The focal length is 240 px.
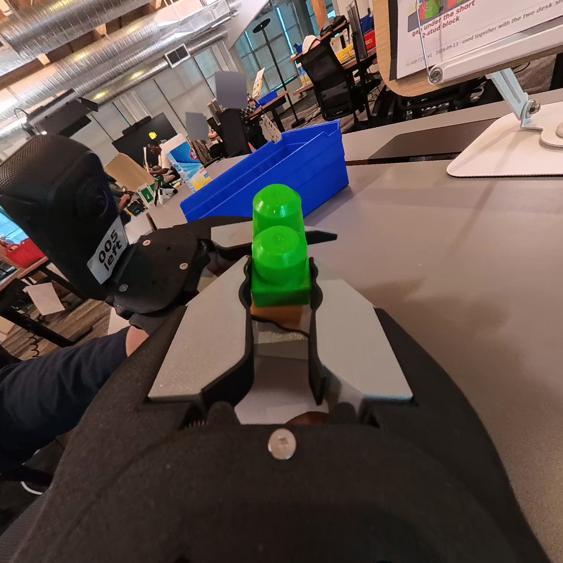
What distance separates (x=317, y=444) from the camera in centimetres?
5.0

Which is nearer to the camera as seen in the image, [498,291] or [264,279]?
[264,279]

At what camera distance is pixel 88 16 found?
3.06 meters

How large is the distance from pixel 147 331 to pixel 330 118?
3.37m

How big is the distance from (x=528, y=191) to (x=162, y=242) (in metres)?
0.34

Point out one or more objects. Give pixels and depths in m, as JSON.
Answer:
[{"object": "grey table", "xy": [426, 274], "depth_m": 0.220}, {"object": "yellow block", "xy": [274, 315], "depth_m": 0.138}, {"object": "green block", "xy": [279, 289], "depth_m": 0.119}]

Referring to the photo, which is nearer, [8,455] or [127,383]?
[127,383]

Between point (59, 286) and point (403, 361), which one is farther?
point (59, 286)

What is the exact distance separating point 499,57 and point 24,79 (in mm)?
6566

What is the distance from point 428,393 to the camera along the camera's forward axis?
6.4cm

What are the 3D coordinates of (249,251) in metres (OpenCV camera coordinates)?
(-0.025, -0.024, 0.184)

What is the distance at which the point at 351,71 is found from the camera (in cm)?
227.0

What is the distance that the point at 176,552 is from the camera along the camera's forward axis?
0.04 meters

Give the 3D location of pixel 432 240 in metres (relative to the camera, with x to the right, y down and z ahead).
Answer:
(0.157, -0.043, 0.246)

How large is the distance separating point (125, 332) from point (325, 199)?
0.36 m

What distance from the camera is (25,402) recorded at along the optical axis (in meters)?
0.26

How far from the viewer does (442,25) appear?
0.695ft

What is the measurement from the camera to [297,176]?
371 millimetres
